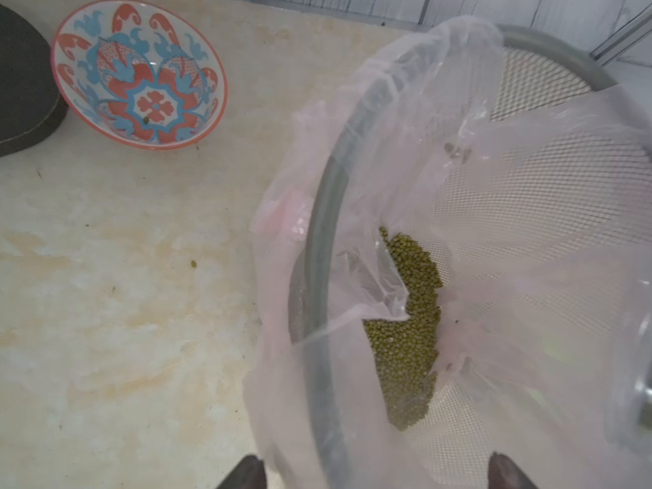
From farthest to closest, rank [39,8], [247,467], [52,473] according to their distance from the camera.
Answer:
1. [39,8]
2. [52,473]
3. [247,467]

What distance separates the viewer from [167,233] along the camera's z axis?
338mm

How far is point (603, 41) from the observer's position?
0.59m

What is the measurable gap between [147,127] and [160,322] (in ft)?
0.55

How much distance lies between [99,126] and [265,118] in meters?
0.16

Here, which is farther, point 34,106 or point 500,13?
point 500,13

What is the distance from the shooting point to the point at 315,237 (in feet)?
0.37

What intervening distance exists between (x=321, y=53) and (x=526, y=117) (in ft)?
1.05

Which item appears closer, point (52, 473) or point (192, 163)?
point (52, 473)

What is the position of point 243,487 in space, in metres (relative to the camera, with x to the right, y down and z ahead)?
(-0.018, 0.052, 0.075)

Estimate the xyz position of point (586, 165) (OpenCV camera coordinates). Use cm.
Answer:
(15.1, -4.3, 18.1)

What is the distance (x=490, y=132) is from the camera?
0.20 m

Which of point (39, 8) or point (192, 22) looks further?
point (192, 22)

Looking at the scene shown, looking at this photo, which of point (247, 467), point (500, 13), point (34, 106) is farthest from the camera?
point (500, 13)

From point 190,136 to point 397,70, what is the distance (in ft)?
0.81

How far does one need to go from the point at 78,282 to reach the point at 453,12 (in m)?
0.54

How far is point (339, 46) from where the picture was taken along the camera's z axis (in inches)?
17.75

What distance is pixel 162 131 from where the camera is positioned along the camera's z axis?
1.114ft

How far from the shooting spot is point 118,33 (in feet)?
1.06

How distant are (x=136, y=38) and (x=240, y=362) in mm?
285

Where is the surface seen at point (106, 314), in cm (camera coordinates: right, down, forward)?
(-18.6, 5.9, 31.0)

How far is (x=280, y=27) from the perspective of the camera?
427mm

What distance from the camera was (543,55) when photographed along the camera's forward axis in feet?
0.52
